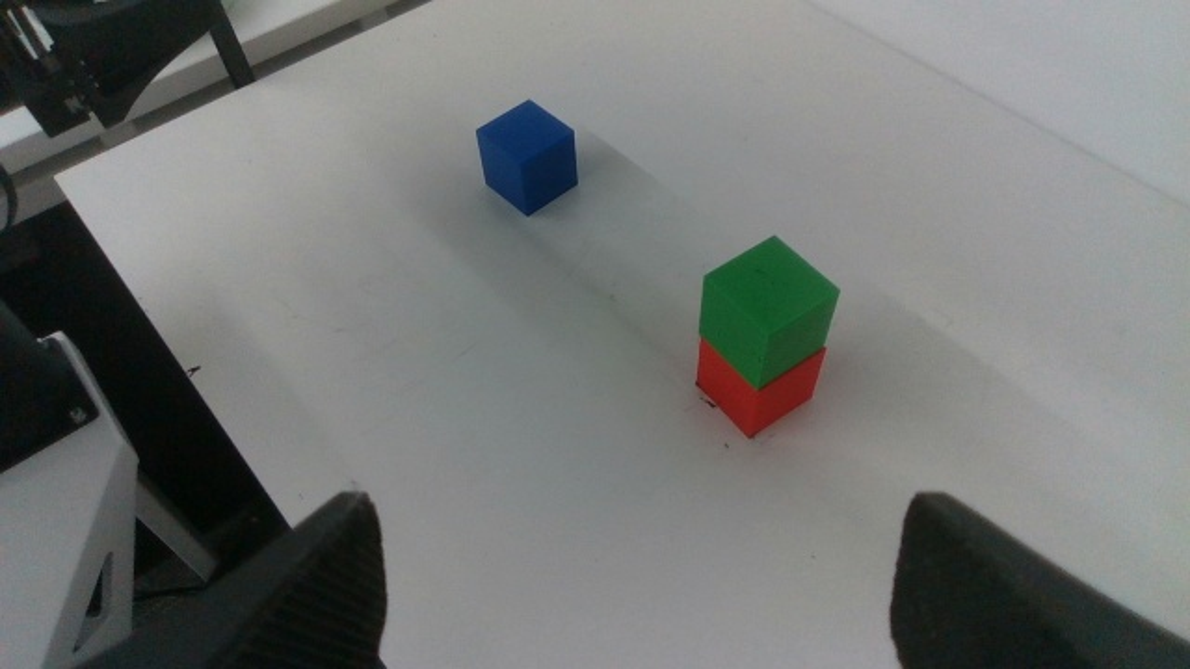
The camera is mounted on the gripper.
[request] Grasp planning: width of the green cube at pixel column 770, row 300? Round it.
[reply] 7 centimeters
[request] what is distance of the green cube at pixel column 770, row 300 to the camera
Round it.
[reply] 42 centimeters
